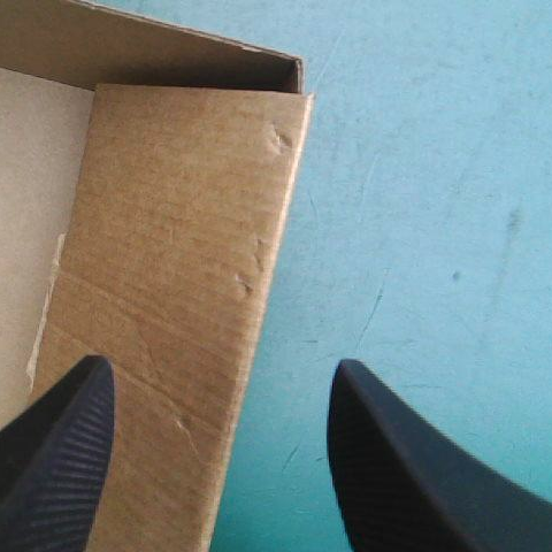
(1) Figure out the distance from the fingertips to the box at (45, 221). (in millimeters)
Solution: 161 mm
